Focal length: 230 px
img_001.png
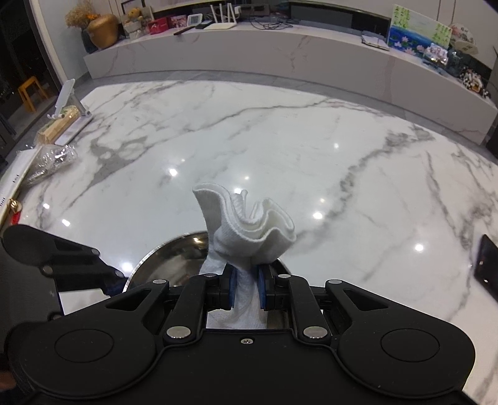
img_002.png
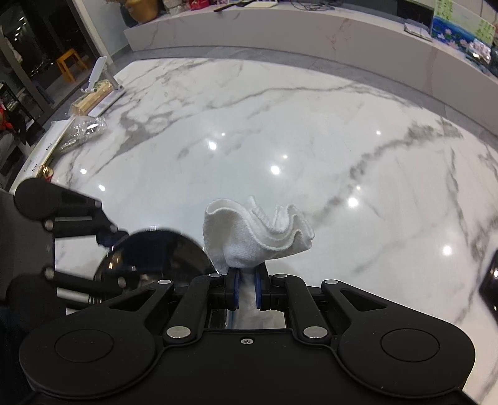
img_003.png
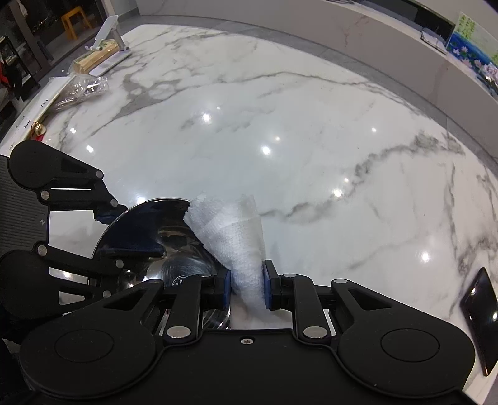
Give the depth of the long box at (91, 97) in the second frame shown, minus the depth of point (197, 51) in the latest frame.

6.9 cm

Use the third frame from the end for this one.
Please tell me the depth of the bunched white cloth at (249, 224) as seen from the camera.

~10.7 cm

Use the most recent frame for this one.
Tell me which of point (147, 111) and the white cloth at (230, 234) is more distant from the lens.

Point (147, 111)

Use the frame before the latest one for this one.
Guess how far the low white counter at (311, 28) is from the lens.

~98.5 cm

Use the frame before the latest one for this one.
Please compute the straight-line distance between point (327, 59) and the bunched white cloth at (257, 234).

~143.9 cm

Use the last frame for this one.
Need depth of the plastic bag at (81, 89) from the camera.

~34.1 cm

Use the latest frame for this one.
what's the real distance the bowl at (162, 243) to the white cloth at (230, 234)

~8.2 cm

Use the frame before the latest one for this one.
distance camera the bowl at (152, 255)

~18.6 cm

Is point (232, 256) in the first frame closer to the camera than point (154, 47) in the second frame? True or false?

True

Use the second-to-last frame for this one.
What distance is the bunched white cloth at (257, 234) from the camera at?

~10.6 cm

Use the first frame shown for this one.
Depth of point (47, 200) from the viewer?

~30.9 cm

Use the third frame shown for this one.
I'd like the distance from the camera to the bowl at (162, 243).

~17.8 cm

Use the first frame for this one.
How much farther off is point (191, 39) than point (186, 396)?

~118.6 cm

